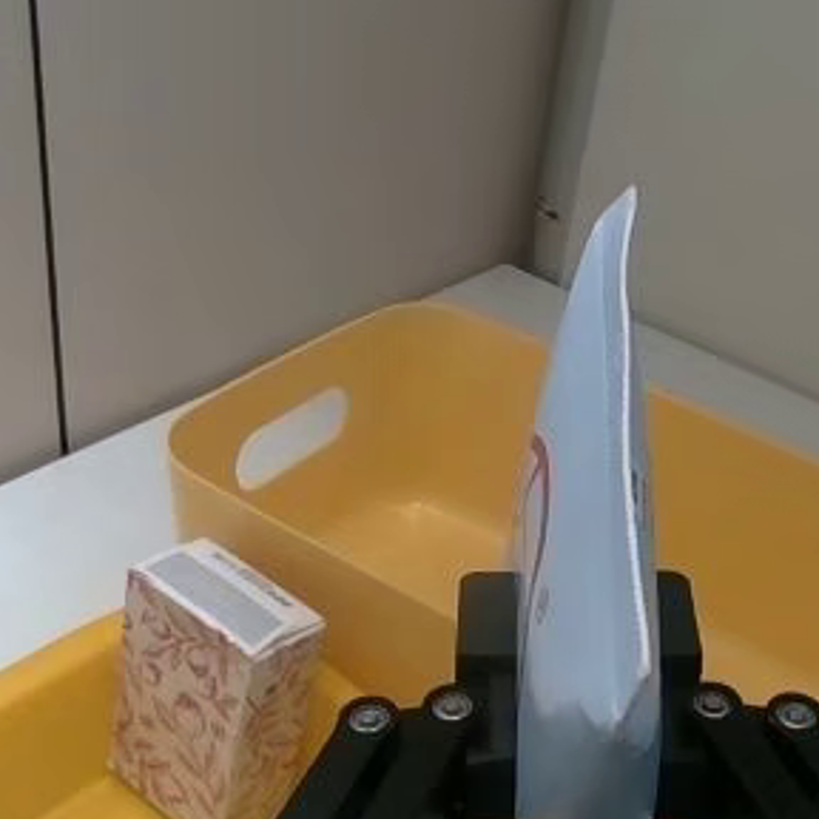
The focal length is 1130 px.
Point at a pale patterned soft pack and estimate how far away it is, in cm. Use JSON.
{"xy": [223, 652], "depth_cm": 37.8}
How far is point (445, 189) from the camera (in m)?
0.810
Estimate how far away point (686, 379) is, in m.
0.815
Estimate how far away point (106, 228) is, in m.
0.569
